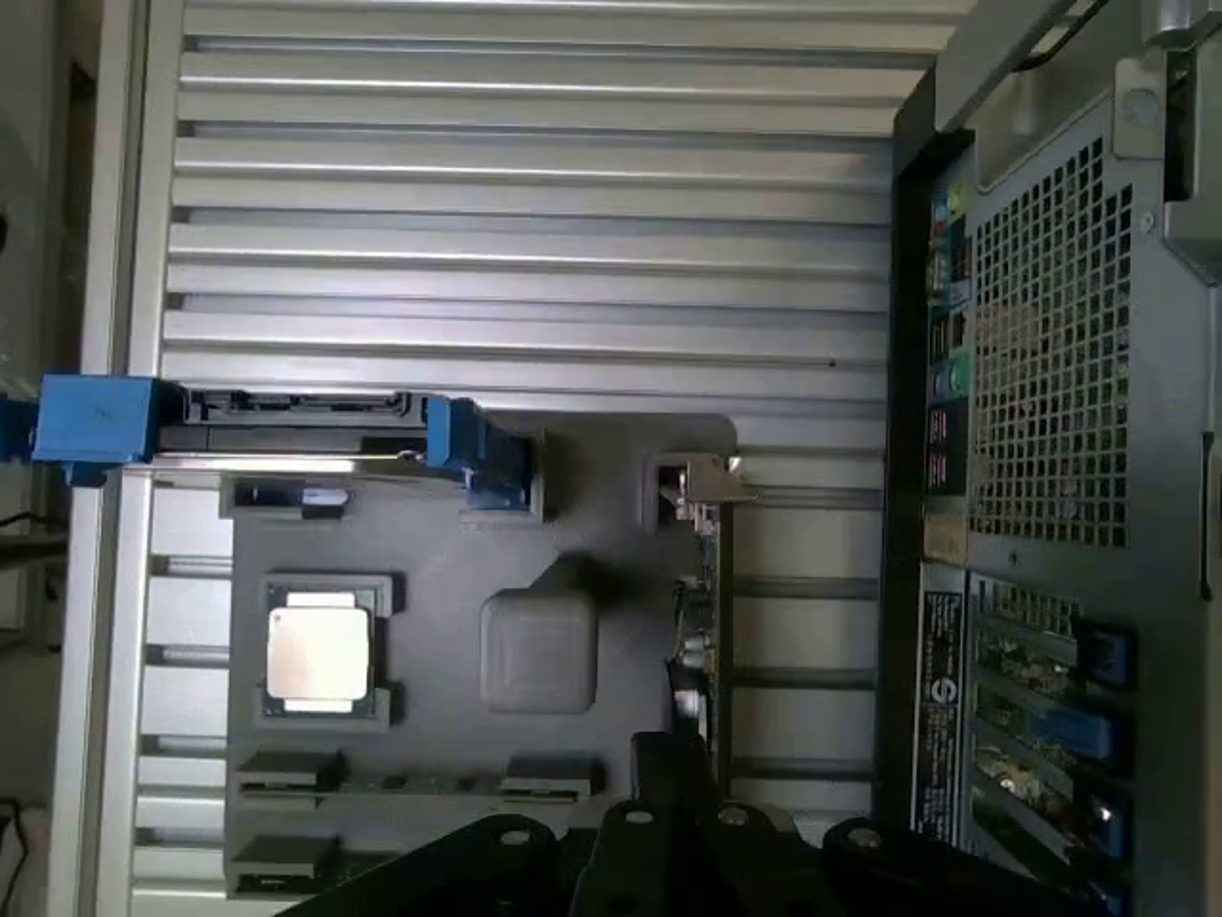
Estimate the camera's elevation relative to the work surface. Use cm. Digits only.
33.5
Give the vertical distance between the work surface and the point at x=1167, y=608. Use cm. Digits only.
16.3
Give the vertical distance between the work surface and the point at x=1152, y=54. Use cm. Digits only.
15.9
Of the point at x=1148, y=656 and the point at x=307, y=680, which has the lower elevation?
point at x=307, y=680
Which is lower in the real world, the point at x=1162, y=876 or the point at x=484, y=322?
point at x=484, y=322
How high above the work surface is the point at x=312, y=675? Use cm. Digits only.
2.2
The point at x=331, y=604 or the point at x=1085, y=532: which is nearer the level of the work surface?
point at x=331, y=604
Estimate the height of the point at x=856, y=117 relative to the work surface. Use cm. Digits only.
0.0
